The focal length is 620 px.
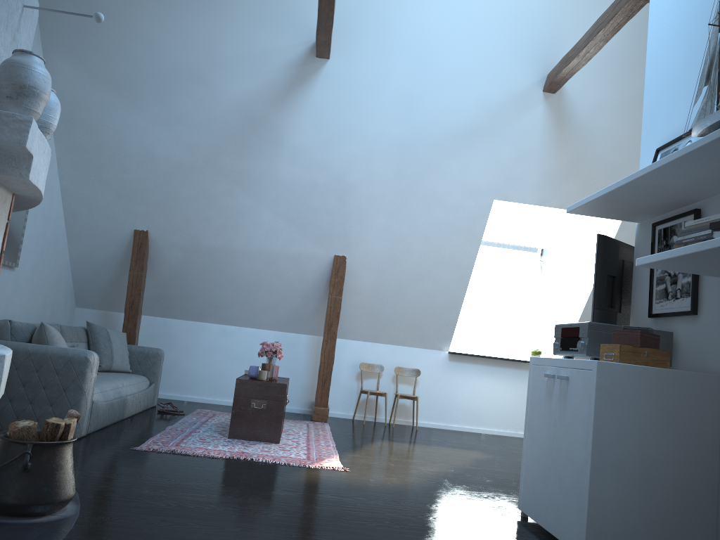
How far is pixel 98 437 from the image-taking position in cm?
449

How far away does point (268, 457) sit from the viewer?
14.7ft

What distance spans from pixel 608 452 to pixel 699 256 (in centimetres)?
97

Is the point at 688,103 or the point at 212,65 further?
the point at 212,65

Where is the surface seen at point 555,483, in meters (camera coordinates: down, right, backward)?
(1.09, 1.00, -3.17)

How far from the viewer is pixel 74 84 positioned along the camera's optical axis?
599cm

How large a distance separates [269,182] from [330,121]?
933mm

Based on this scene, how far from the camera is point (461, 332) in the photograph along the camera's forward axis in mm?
24046

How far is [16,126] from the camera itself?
7.94 feet

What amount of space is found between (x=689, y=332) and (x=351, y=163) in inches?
154

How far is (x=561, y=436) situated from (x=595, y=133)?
3995 millimetres

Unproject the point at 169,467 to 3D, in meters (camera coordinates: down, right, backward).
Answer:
(1.21, -1.16, -3.80)

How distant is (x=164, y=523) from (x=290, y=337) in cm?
497

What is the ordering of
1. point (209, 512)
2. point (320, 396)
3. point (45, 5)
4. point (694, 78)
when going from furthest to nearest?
1. point (320, 396)
2. point (45, 5)
3. point (694, 78)
4. point (209, 512)

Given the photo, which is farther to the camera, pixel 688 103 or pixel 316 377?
pixel 316 377

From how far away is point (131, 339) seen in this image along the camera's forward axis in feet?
22.7

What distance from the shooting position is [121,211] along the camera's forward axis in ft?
22.1

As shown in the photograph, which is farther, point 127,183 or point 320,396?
point 320,396

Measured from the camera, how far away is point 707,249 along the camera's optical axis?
2431 millimetres

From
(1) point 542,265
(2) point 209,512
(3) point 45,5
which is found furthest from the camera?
(1) point 542,265

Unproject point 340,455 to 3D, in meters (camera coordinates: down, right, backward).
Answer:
(1.47, -0.15, -4.95)

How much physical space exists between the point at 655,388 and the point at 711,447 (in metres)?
0.38

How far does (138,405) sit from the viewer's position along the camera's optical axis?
19.2 feet
